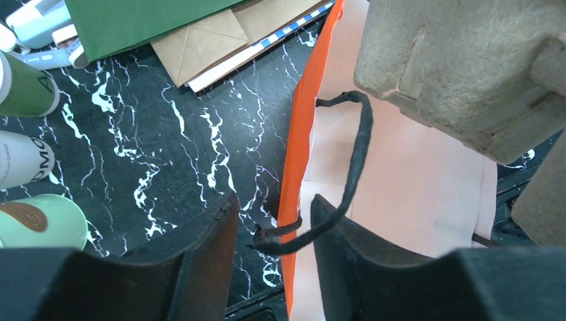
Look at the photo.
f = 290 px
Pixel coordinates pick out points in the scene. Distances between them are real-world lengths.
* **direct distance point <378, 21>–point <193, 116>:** 351 mm
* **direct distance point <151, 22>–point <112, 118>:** 146 mm
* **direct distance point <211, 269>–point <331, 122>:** 368 mm
